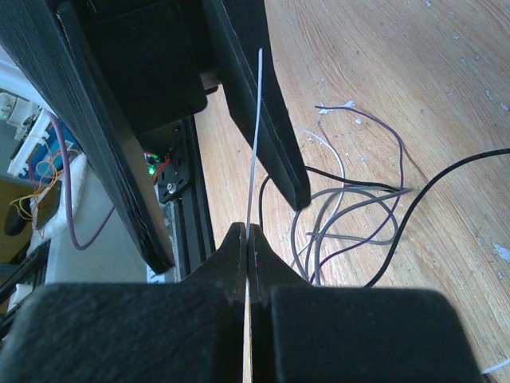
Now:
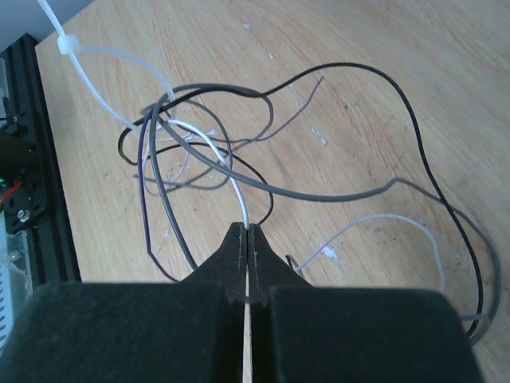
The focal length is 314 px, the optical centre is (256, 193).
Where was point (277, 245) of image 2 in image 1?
[428, 238]
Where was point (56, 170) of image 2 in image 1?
[197, 147]
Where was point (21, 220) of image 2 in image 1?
[170, 192]
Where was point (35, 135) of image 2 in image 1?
[180, 115]
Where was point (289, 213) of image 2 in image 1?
[447, 200]
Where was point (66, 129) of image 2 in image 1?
[205, 109]
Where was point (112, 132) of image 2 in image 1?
hidden
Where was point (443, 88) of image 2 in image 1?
out of view
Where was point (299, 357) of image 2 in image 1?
on the gripper
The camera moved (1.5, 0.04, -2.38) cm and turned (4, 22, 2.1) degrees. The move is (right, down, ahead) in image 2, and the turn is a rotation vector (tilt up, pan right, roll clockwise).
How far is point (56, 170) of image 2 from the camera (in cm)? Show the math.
Match in image 1: (197, 147)
Lens distortion: small
Corrected for the turn = (197, 147) rotated by (-4, -22, -2.1) degrees = (54, 169)
Shift in x = 54 - 56 = -2 px, too small to triangulate
Estimated depth: about 42.5 cm
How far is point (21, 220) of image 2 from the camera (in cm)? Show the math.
Match in image 1: (170, 192)
Lens distortion: small
Corrected for the turn = (170, 192) rotated by (-4, -22, -2.1) degrees = (17, 223)
Shift in x = 17 - 21 = -4 px, too small to triangulate
Estimated depth: about 39.2 cm
